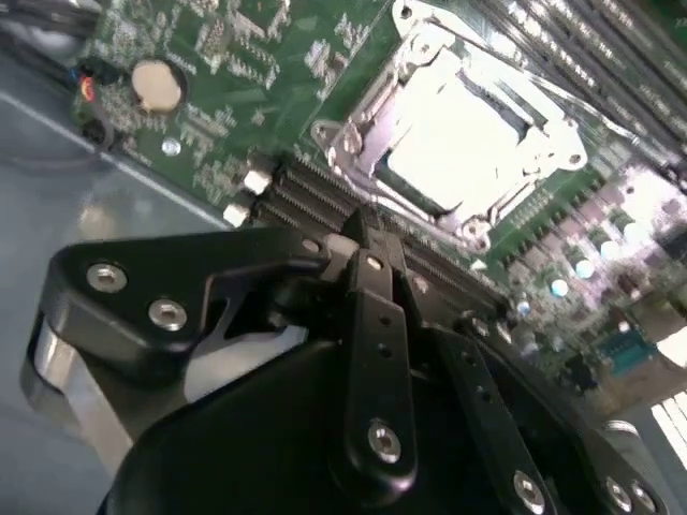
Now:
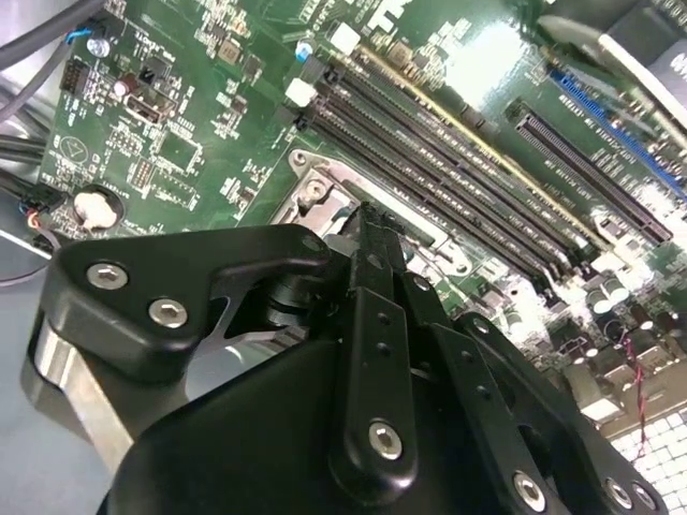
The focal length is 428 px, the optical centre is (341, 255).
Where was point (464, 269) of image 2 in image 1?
[577, 160]
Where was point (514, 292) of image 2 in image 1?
[630, 190]
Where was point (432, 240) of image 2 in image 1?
[544, 121]
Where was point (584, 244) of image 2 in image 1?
out of view
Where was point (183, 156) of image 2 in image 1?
[265, 12]
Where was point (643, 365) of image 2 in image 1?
out of view
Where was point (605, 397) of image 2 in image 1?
out of view
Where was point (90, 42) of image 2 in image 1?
out of view
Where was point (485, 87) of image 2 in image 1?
out of view
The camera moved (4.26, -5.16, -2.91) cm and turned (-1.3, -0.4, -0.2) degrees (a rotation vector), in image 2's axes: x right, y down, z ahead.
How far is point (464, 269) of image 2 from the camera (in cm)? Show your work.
In image 1: (577, 160)
Lens distortion: small
Corrected for the turn = (577, 160) rotated by (1.3, 0.4, 0.2) degrees = (583, 150)
Parallax in x = 583 - 464 = 119 px
Pixels from centre = 583 - 341 = 242 px
Depth = (focal length × move right - pixels from centre × move ahead) / parallax = (428 × 4.26 - 242 × (-2.91)) / 119 = (1823.28 - (-704.22)) / 119 = 2527.5 / 119 = 21.2 cm
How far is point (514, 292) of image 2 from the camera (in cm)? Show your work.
In image 1: (630, 190)
Lens distortion: small
Corrected for the turn = (630, 190) rotated by (1.3, 0.4, 0.2) degrees = (636, 181)
Parallax in x = 636 - 514 = 122 px
Pixels from centre = 636 - 341 = 295 px
Depth = (focal length × move right - pixels from centre × move ahead) / parallax = (428 × 4.26 - 295 × (-2.91)) / 122 = (1823.28 - (-858.45)) / 122 = 2681.73 / 122 = 22.0 cm
